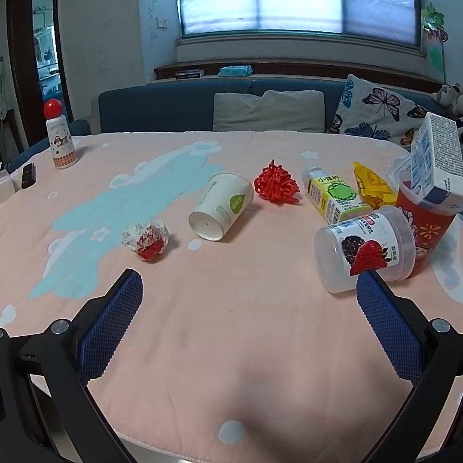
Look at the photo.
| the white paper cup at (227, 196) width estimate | 5.3 cm |
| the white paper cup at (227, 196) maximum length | 10.0 cm |
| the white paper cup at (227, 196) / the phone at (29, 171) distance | 65.3 cm |
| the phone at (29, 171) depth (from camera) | 57.5 cm |
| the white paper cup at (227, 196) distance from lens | 35.0 cm |
